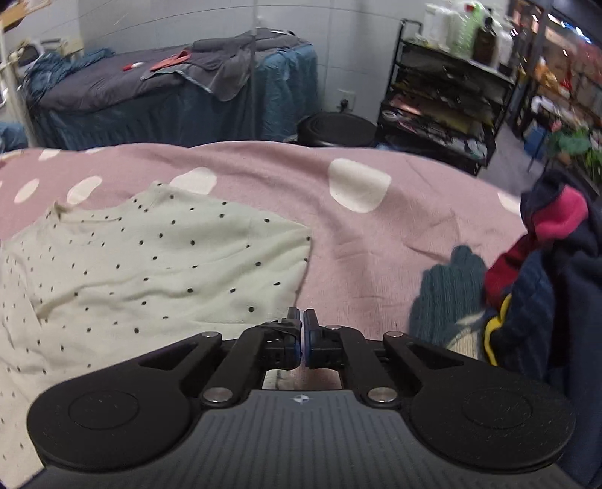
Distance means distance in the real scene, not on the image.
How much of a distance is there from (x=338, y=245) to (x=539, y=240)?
16.2 cm

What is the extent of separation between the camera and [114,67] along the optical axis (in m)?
1.01

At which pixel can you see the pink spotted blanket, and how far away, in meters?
(376, 240), 0.224 meters

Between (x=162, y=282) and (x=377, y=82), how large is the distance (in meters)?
1.25

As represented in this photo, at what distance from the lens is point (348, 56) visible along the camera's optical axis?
1.05m

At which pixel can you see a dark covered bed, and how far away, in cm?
[169,98], 69.4 cm

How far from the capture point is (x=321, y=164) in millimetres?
294

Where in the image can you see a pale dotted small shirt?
[150, 271]

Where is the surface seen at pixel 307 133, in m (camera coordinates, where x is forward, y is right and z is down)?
(0.936, 0.019, -0.393)

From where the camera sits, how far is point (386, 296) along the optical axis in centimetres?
18.6

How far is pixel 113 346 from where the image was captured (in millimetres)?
168

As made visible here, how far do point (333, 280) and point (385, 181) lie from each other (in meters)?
0.11

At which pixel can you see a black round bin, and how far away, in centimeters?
[338,129], 95.8 centimeters

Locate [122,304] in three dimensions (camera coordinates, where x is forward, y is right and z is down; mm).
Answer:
(197, -152, 51)

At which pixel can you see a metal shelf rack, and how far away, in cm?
[444, 101], 63.2 cm

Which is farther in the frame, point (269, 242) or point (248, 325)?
point (269, 242)

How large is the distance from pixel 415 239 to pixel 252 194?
17.1 cm

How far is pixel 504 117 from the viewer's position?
0.58m

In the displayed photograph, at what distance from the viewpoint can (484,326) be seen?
3.87 inches

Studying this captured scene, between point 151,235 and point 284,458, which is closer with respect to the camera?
point 284,458

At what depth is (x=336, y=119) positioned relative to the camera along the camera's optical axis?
101.5 centimetres
